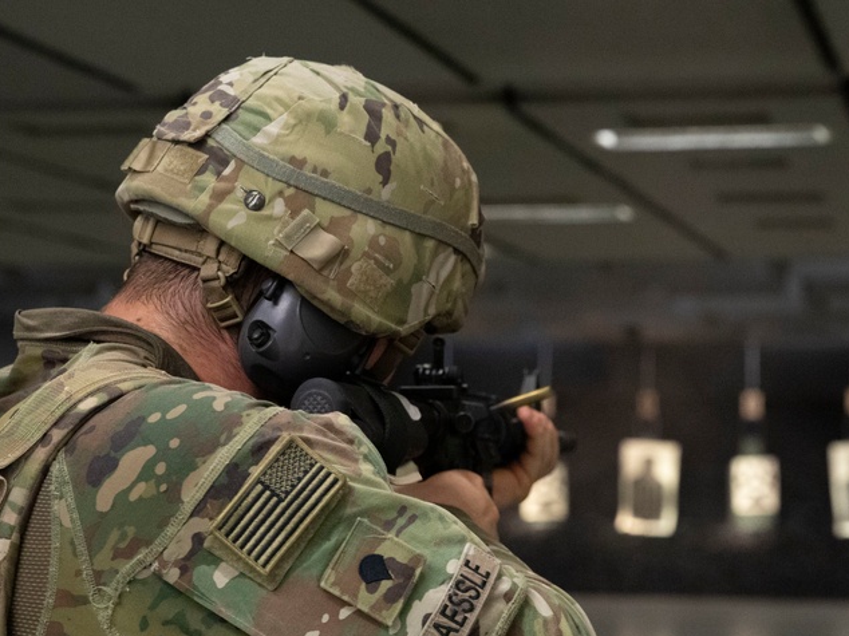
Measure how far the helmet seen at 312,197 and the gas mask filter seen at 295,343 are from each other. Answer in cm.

10.5 cm.

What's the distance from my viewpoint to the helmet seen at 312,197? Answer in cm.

157.4 cm.

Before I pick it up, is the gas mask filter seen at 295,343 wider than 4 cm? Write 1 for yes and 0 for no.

1

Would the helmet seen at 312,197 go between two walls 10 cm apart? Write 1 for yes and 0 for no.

0

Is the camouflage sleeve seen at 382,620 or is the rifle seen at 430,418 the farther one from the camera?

The rifle.

